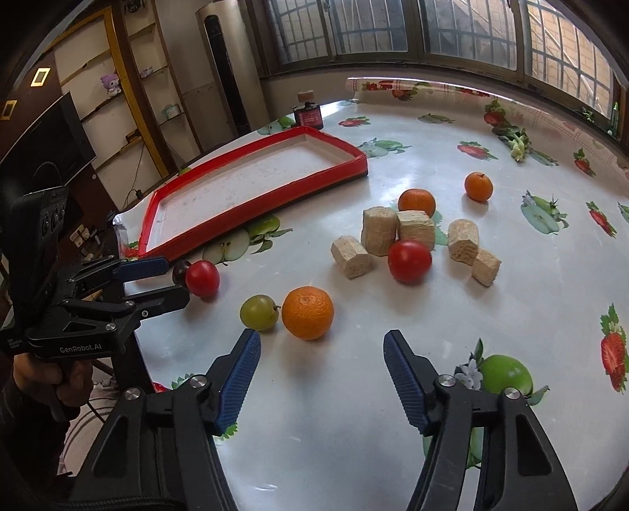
Is point 350,430 more distant from the camera than 70 millimetres? yes
How far is the green grape near 258,313 from where the picture was taken (mm)? roughly 161 millimetres
Compute the depth of point 143,195 in camera coordinates. Give it in mm. roughly 1614 millimetres
I'd like the distance from the camera to point 414,274. Give it in mm. roughly 165 millimetres
Camera-wise, point 251,98 or point 276,418, which is closer? point 276,418
Tell me the distance from the viewpoint to point 417,119. Give it in mm. roughly 443 millimetres
Point 315,163 — depth (mm)? roughly 336 millimetres
